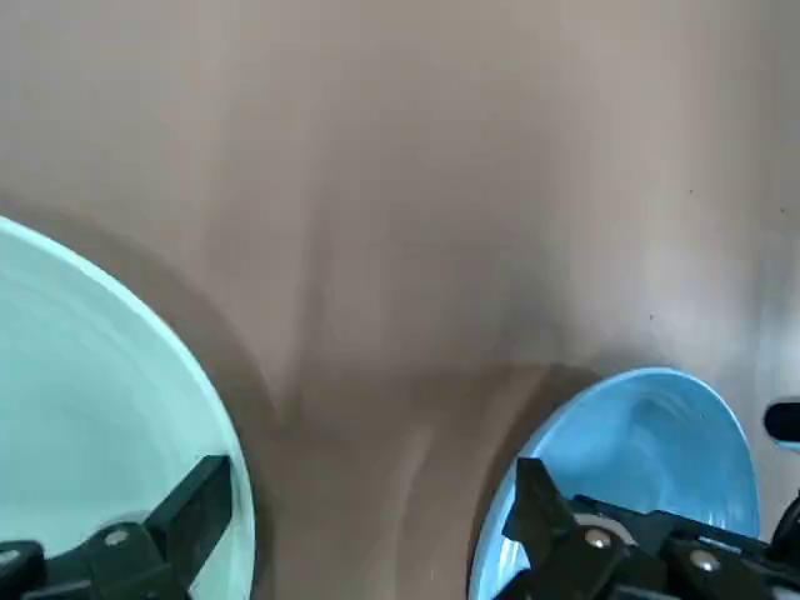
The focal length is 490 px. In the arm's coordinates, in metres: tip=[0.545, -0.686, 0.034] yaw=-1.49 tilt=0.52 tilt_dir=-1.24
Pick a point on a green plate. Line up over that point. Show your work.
Green plate: pixel (88, 411)
Going straight down, the gripper lands at: (346, 443)
Gap right in the image ≈ -0.081 m
Gap up in the image ≈ 0.021 m
Image right, in the arm's axes = (cos(yaw), sin(yaw)) = (cos(-1.49), sin(-1.49)) = (0.081, -0.997)
Image up, in the arm's axes = (-sin(yaw), cos(yaw)) = (0.997, 0.081)
Move = gap right × image right + gap up × image up = -0.081 × (0.081, -0.997) + 0.021 × (0.997, 0.081) = (0.014, 0.082) m
Goal = tip + move = (0.545, -0.686) + (0.014, 0.082) = (0.559, -0.604) m
Length of the move = √(0.014² + 0.082²) = 0.083 m
Lined up before the move (within 0.02 m)? 0.083 ≥ 0.02, so no
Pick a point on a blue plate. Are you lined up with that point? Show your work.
Blue plate: pixel (651, 424)
Going straight down, the gripper lands at: (346, 443)
Gap right in the image ≈ 0.160 m
Gap up in the image ≈ -0.009 m (measured parallel to the ground, though from here the point appears above the landing spot)
Image right, in the arm's axes = (cos(yaw), sin(yaw)) = (cos(-1.49), sin(-1.49)) = (0.081, -0.997)
Image up, in the arm's axes = (-sin(yaw), cos(yaw)) = (0.997, 0.081)
Move = gap right × image right + gap up × image up = 0.160 × (0.081, -0.997) + (-0.009) × (0.997, 0.081) = (0.004, -0.160) m
Goal = tip + move = (0.545, -0.686) + (0.004, -0.160) = (0.549, -0.846) m
Length of the move = √(0.004² + (-0.160)²) = 0.160 m
Lined up (within 0.02 m)? 0.160 ≥ 0.02, so no
